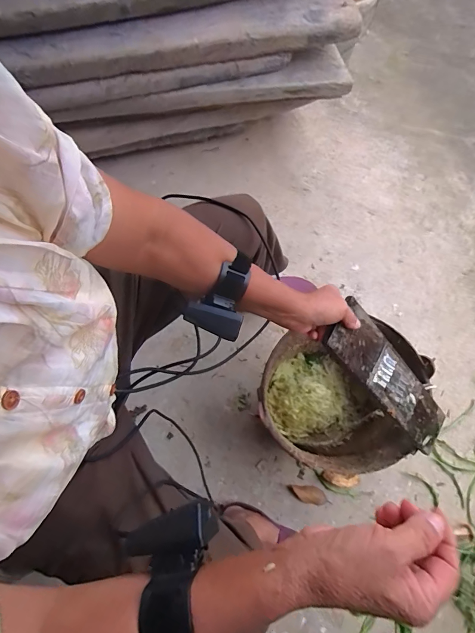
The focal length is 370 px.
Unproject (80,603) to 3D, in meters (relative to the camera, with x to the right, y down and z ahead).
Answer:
(-0.115, 0.212, 0.268)

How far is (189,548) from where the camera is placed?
10.77 inches

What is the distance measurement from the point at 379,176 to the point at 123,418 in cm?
104.2

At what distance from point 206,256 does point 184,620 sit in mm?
317

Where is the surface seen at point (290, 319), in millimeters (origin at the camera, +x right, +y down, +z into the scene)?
(69, 4, 467)

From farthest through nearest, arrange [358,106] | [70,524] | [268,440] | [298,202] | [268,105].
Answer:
[358,106]
[298,202]
[268,105]
[268,440]
[70,524]

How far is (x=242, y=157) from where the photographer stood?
1.12 metres

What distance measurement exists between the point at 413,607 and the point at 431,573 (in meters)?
0.03

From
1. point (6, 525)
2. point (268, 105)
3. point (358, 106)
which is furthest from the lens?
point (358, 106)

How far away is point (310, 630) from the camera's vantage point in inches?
30.50

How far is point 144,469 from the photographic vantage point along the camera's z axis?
1.523ft

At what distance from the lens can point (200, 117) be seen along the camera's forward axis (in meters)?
0.97

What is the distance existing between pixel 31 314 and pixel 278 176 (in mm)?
1002

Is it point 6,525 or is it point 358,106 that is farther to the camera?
point 358,106

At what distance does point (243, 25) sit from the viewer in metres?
0.79

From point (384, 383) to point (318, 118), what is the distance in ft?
3.19

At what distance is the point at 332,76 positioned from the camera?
935mm

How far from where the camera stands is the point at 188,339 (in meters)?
0.94

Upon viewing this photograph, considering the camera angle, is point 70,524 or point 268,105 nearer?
point 70,524

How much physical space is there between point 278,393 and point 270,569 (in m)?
0.59

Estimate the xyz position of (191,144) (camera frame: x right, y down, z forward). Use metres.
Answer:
(-0.137, -0.512, 1.098)

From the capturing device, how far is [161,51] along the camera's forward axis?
0.78 meters

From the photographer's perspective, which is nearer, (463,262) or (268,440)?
(268,440)
